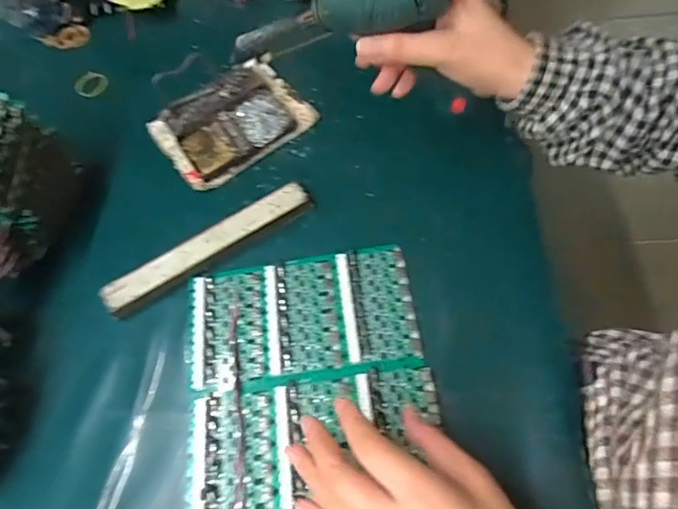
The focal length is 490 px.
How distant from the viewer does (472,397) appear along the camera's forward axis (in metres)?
0.37

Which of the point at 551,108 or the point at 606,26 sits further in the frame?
the point at 606,26

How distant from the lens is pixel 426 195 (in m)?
0.45

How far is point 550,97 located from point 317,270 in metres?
0.23

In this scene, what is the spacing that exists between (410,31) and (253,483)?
0.34m

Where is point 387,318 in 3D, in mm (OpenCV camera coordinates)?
(39, 53, 401)

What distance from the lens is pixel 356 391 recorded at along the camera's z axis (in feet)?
1.23

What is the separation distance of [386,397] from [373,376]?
0.062 feet

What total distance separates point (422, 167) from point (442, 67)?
0.13 metres

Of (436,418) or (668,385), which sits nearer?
(668,385)

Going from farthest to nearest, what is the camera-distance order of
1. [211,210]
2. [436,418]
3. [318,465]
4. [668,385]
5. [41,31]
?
1. [41,31]
2. [211,210]
3. [436,418]
4. [318,465]
5. [668,385]

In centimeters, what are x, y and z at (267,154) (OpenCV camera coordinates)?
(-7.2, -10.1, 49.9)

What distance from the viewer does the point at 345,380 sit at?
0.38 metres

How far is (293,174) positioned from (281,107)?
0.08 metres

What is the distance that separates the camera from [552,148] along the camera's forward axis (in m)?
0.40

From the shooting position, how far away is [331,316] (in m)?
0.41

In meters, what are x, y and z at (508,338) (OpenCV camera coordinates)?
(0.135, 0.067, 0.389)

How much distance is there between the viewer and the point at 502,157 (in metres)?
0.47

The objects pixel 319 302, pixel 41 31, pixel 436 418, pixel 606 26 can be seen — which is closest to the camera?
pixel 436 418

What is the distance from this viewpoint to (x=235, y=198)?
0.48 metres

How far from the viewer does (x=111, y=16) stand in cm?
61.3

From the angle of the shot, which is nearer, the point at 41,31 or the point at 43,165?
the point at 43,165

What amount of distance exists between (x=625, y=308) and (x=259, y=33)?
798 mm
